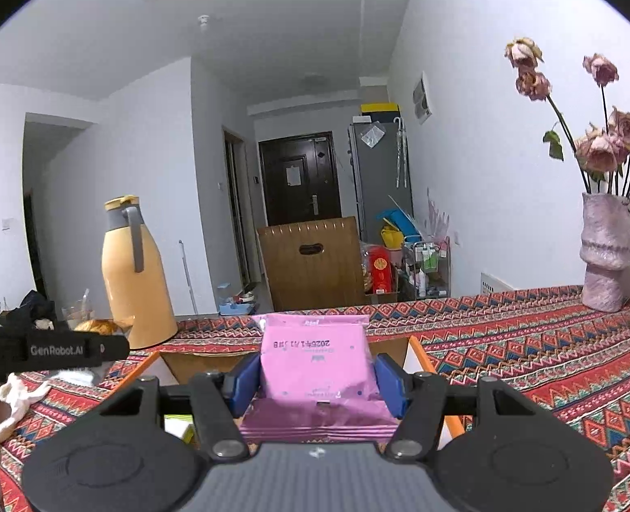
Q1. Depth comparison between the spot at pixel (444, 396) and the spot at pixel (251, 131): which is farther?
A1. The spot at pixel (251, 131)

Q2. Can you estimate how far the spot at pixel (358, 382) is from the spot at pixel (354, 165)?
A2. ~3.04 m

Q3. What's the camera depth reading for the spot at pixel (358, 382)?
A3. ~0.12 m

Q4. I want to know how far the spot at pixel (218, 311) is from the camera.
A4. ~2.89 m

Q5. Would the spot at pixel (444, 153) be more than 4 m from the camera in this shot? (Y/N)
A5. N

